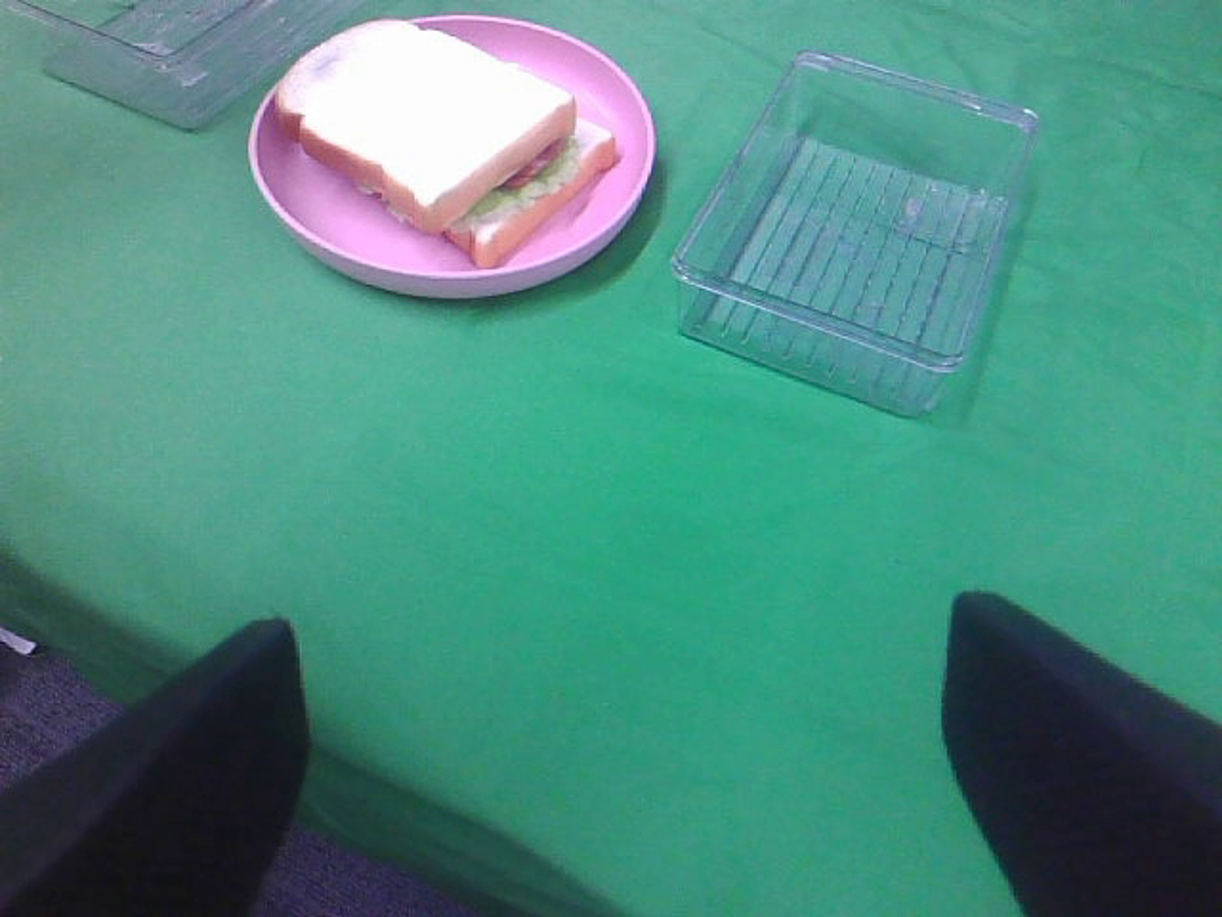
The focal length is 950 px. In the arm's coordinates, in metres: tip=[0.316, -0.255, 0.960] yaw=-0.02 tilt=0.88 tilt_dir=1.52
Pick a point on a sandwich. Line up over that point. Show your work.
Sandwich: pixel (430, 125)
Going straight down, the gripper lands at: (572, 860)
Offset right in the image: about -0.077 m
Offset up in the image: about 0.343 m
Image right, in the arm's axes = (cos(yaw), sin(yaw)) = (cos(-0.02), sin(-0.02)) = (1.000, -0.020)
Image up, in the arm's axes = (-sin(yaw), cos(yaw)) = (0.020, 1.000)
Move = offset right * image right + offset up * image up = -0.077 * (1.000, -0.020) + 0.343 * (0.020, 1.000) = (-0.070, 0.345) m
Target = tip + move = (0.316, -0.255) + (-0.070, 0.345) = (0.246, 0.090) m
Distance to move = sqrt((-0.070)^2 + 0.345^2) = 0.352 m
Lined up before moving (within 0.02 m)? 0.352 >= 0.02, so no
